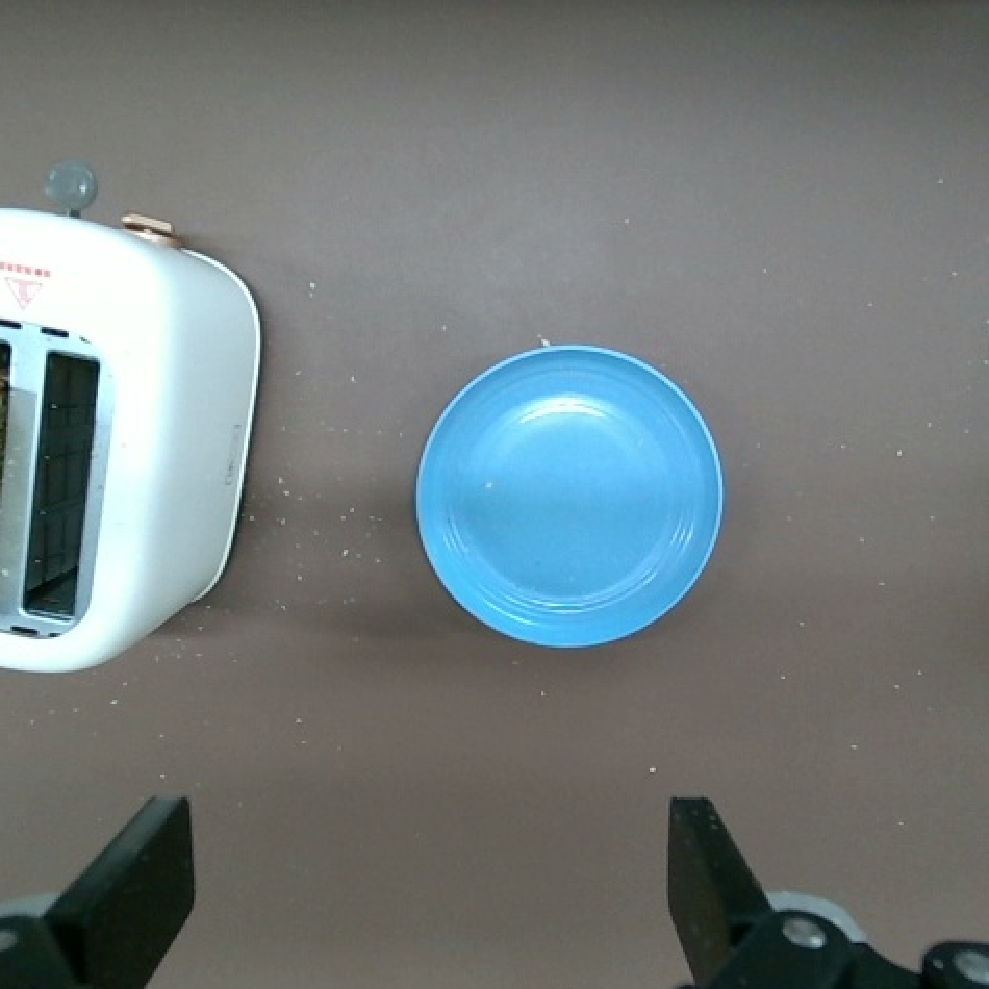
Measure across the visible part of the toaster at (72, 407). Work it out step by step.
Actual size: about 21.6 cm
Edges: (54, 670), (85, 219)
Size in the image = sqrt((85 - 54)^2 + (670 - 219)^2) = 452 px
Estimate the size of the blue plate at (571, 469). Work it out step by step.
Actual size: about 19.7 cm
Edges: (417, 496), (721, 496)
Size in the image = 721 - 417 = 304 px
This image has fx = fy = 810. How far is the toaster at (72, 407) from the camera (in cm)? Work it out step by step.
Distance = focal length * actual size / size in the image = 810 * 21.6 / 452 = 38.7 cm
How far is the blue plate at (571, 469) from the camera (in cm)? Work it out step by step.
Distance = focal length * actual size / size in the image = 810 * 19.7 / 304 = 52.5 cm
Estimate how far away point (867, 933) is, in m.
0.606
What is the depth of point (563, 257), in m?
0.518
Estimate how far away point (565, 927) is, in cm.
60.3
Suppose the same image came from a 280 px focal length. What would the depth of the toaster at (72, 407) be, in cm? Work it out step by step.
Distance = focal length * actual size / size in the image = 280 * 21.6 / 452 = 13.4 cm
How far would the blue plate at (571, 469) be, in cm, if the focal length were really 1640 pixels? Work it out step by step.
Distance = focal length * actual size / size in the image = 1640 * 19.7 / 304 = 106.3 cm
